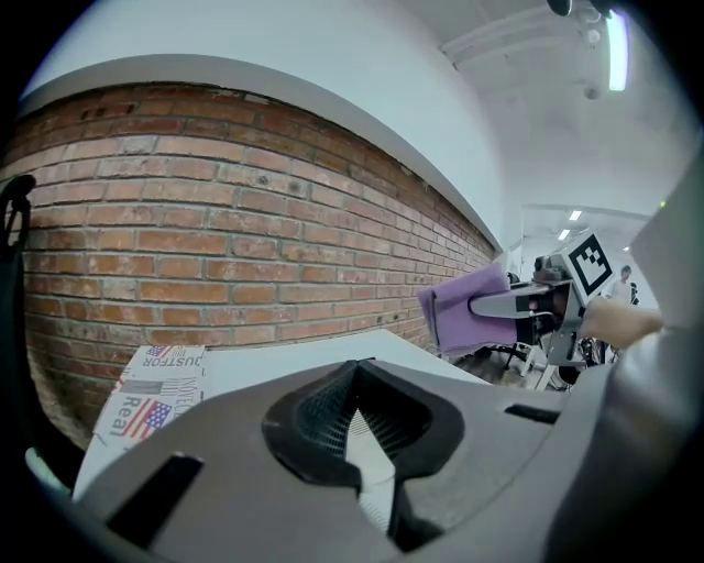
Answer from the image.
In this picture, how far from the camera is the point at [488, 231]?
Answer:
115.8 centimeters
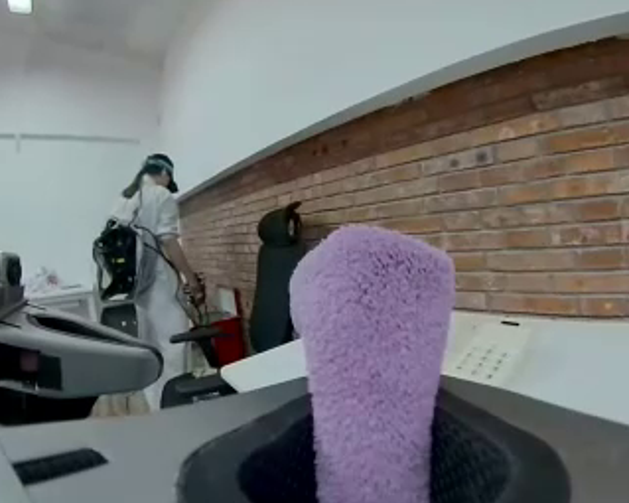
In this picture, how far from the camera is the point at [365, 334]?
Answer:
6.8 centimeters
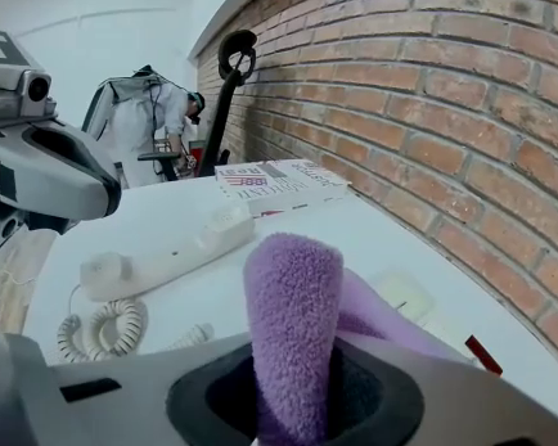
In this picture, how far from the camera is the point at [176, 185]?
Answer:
39.9 centimeters
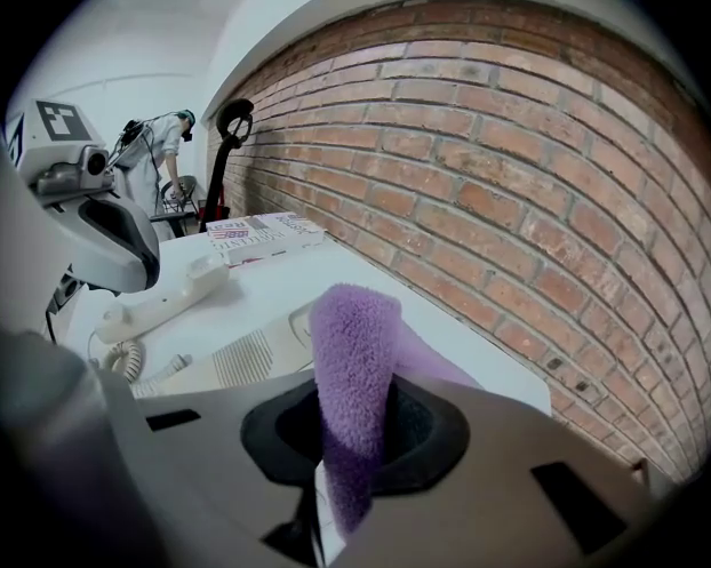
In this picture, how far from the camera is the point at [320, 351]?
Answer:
7.2 centimeters
